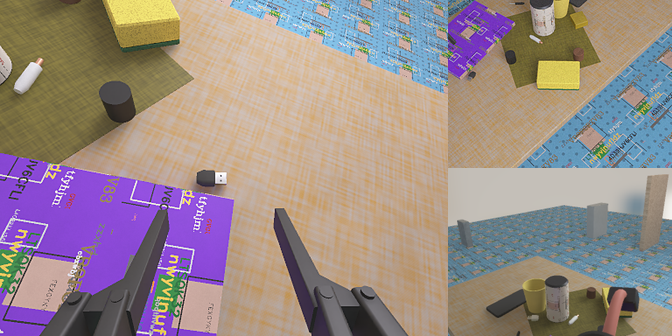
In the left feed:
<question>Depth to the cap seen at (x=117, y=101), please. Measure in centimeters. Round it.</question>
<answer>22 centimeters</answer>
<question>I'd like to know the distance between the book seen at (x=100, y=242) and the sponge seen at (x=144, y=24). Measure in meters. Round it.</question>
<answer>0.23 meters</answer>
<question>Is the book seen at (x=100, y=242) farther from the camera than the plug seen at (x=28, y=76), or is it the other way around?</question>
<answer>The plug</answer>
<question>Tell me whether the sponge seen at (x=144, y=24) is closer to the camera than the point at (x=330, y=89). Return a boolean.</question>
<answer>True</answer>
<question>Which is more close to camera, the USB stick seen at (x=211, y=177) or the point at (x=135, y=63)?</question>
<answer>The USB stick seen at (x=211, y=177)</answer>
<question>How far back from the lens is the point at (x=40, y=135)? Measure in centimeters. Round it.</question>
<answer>23 centimeters</answer>
